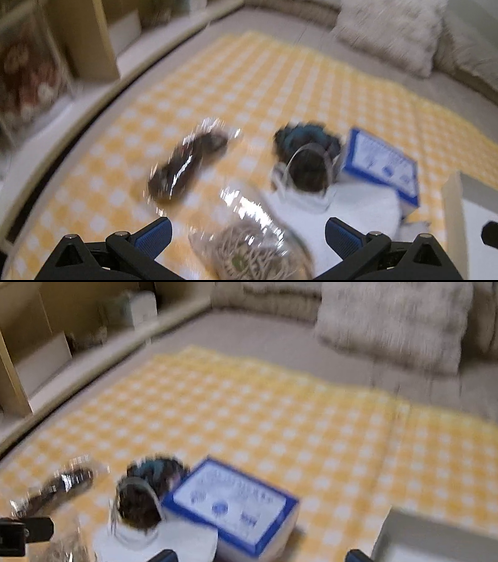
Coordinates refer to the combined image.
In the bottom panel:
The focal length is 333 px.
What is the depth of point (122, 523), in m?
0.340
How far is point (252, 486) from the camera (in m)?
0.341
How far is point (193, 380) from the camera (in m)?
0.599
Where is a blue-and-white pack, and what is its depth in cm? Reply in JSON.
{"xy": [233, 513], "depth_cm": 31.3}
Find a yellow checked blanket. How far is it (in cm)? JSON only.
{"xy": [347, 448], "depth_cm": 46.2}
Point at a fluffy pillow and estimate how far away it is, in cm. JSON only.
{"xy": [396, 292], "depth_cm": 58.8}
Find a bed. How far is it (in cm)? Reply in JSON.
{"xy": [257, 337], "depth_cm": 76.6}
